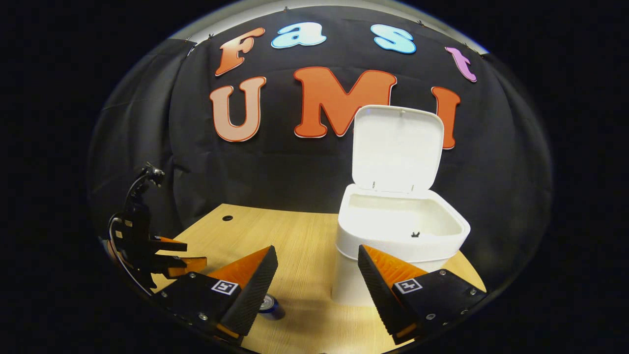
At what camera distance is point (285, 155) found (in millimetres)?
579

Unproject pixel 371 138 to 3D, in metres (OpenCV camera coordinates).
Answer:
(0.113, -0.119, 0.284)

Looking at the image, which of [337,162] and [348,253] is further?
[337,162]

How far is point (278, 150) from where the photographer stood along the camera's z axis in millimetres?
574

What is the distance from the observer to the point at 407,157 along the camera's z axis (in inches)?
11.22

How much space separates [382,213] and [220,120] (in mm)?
708

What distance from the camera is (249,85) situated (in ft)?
1.47

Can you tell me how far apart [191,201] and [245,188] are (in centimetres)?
34.8

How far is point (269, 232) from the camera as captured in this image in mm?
574

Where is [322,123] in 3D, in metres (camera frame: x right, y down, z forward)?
(0.030, -0.263, 0.495)

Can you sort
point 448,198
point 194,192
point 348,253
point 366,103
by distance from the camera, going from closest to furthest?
point 348,253 < point 366,103 < point 448,198 < point 194,192

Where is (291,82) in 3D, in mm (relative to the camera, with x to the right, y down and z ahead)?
(-75, -426, 431)

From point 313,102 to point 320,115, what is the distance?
60 millimetres

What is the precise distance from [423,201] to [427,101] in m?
0.44

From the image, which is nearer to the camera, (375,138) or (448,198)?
(375,138)

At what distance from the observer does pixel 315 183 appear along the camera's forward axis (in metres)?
0.62

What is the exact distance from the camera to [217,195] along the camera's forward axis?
0.74 meters

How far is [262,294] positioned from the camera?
0.306ft

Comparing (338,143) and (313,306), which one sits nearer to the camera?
(313,306)

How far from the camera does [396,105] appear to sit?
16.66 inches

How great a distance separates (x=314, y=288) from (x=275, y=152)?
1.722ft

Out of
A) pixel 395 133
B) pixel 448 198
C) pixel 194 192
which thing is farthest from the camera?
pixel 194 192

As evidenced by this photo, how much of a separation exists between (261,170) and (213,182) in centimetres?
30.2
